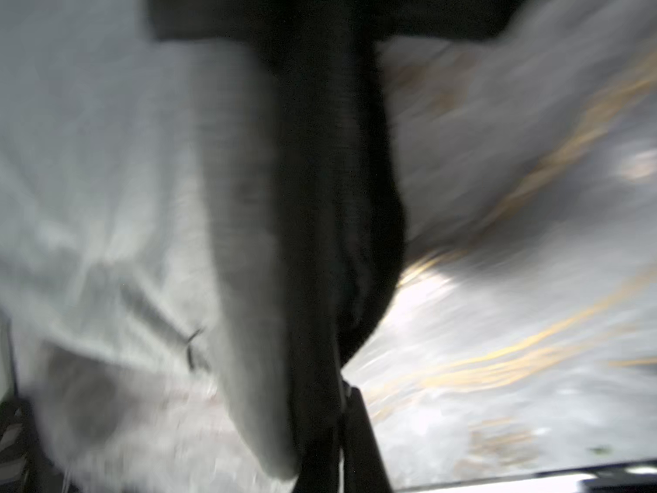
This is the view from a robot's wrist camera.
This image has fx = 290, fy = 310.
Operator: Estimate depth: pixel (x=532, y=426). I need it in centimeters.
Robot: About 12.5 centimeters from the camera.
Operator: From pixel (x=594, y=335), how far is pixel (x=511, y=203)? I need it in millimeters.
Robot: Close to 55 millimeters.
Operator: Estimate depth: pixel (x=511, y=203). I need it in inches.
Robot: The camera is 3.8 inches from pixel (x=511, y=203).
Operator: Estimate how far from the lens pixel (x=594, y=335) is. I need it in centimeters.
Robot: The camera is 10.0 centimeters from pixel (x=594, y=335).
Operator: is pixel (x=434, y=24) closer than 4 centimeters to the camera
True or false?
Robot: False.
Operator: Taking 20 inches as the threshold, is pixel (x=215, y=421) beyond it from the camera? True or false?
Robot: False.
